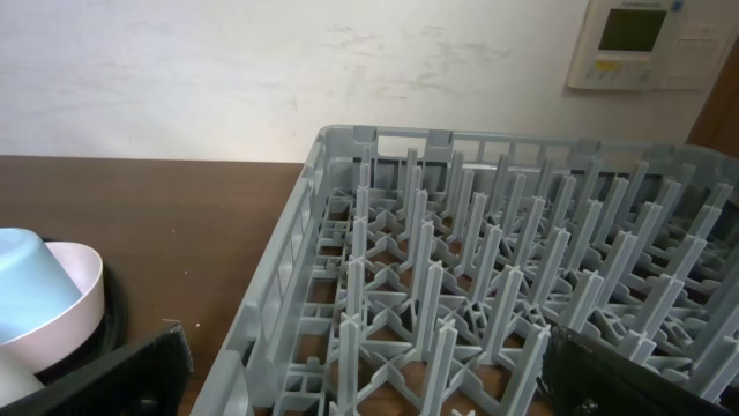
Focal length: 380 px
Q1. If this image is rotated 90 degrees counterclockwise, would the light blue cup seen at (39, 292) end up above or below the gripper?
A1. below

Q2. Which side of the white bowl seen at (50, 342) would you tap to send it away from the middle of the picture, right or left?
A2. right

